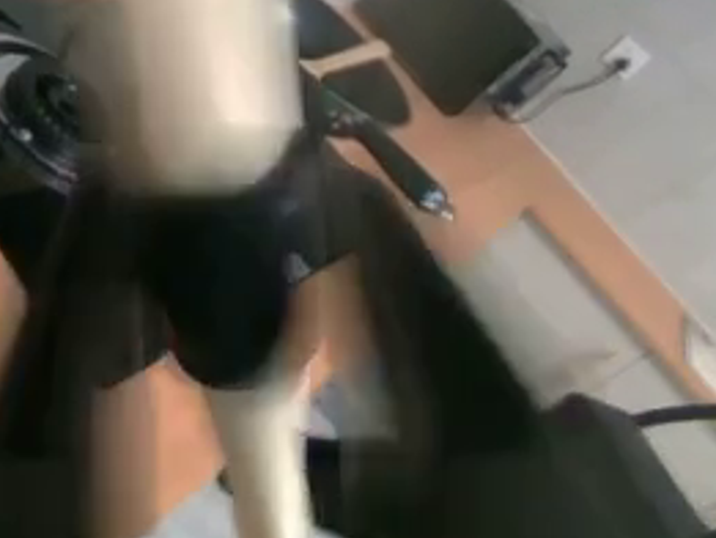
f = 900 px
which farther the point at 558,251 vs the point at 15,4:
The point at 558,251.
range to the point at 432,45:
1.51 m.
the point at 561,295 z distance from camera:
1.53 m.
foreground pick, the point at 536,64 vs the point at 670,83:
The point at 536,64.
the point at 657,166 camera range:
1.75 m.
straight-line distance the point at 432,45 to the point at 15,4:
0.86 m.
